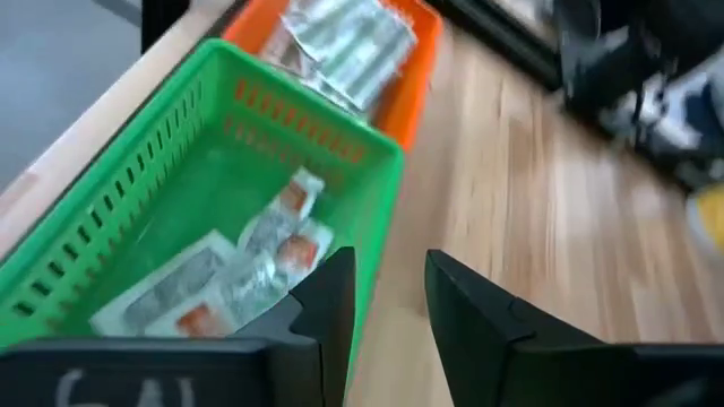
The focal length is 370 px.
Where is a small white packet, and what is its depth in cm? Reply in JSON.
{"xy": [125, 317], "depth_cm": 15.2}
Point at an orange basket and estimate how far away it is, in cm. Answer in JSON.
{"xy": [252, 27], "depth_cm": 20.0}
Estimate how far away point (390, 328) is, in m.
0.218
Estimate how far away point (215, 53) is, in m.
0.171
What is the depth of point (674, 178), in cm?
50.1
